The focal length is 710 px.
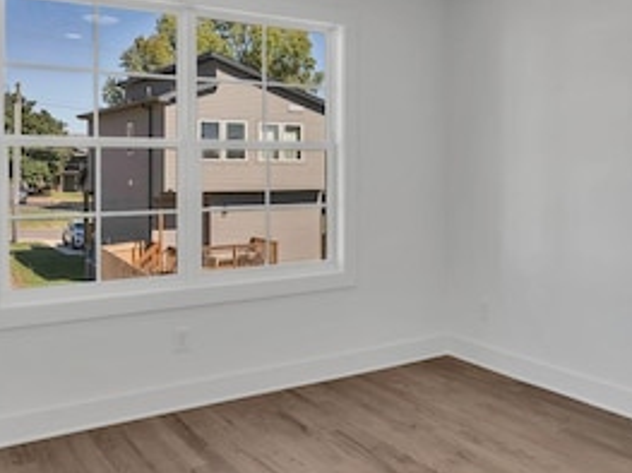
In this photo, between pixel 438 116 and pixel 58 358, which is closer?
pixel 58 358

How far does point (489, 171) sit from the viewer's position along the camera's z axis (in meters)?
4.58

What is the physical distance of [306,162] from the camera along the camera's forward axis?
15.1 ft

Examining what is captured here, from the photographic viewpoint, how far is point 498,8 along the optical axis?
4.38 metres

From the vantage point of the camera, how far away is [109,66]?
392cm

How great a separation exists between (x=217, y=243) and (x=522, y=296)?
1888mm

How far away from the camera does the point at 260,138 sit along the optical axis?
4423 millimetres

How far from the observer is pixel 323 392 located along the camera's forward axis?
14.1 ft

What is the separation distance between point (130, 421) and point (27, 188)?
1294 millimetres

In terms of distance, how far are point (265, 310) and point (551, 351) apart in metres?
1.72

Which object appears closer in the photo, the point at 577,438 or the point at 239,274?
the point at 577,438

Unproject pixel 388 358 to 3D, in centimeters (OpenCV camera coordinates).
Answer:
(50, 79, 476)

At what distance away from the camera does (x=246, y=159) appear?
4389 mm

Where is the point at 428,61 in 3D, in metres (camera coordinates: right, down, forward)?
(0.79, -1.22, 4.80)

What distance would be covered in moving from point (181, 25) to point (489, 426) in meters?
2.73

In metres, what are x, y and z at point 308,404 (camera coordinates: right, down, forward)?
(-0.01, 0.91, 4.10)

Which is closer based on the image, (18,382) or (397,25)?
(18,382)

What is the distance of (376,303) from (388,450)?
143cm

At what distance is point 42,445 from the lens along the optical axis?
12.1 ft

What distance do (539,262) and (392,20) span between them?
186 centimetres

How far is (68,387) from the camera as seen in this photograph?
12.6ft
